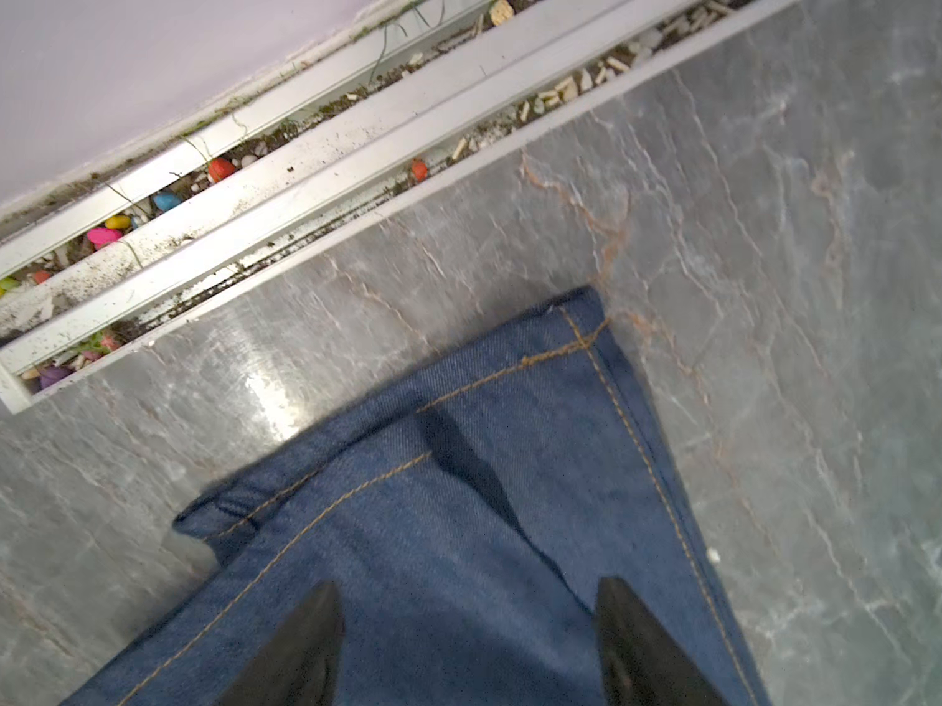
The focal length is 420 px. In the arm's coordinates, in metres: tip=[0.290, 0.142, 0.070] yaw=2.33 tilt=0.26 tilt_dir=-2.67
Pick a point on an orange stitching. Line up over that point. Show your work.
Orange stitching: at (559, 307)
Going straight down, the gripper lands at: (442, 488)
Error right in the picture ≈ 0.039 m
Error up in the picture ≈ 0.059 m
Picture right, in the arm's axes = (cos(yaw), sin(yaw)) = (cos(2.33), sin(2.33)) = (-0.688, 0.725)
Picture up, in the arm's axes = (-sin(yaw), cos(yaw)) = (-0.725, -0.688)
Move = error right × picture right + error up × picture up = 0.039 × (-0.688, 0.725) + 0.059 × (-0.725, -0.688) = (-0.070, -0.012) m
Goal = tip + move = (0.290, 0.142) + (-0.070, -0.012) = (0.220, 0.130) m
Length of the move = √((-0.070)² + (-0.012)²) = 0.071 m
Lined up to begin with (within 0.02 m)? 0.071 ≥ 0.02, so no
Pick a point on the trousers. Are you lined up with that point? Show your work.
Trousers: at (488, 489)
Going straight down, the gripper lands at: (442, 488)
Error right in the picture ≈ 0.018 m
Error up in the picture ≈ -0.004 m
Picture right, in the arm's axes = (cos(yaw), sin(yaw)) = (cos(2.33), sin(2.33)) = (-0.688, 0.725)
Picture up, in the arm's axes = (-sin(yaw), cos(yaw)) = (-0.725, -0.688)
Move = error right × picture right + error up × picture up = 0.018 × (-0.688, 0.725) + (-0.004) × (-0.725, -0.688) = (-0.009, 0.016) m
Goal = tip + move = (0.290, 0.142) + (-0.009, 0.016) = (0.281, 0.158) m
Length of the move = √((-0.009)² + 0.016²) = 0.018 m
Lined up (within 0.02 m)? 0.018 < 0.02, so yes
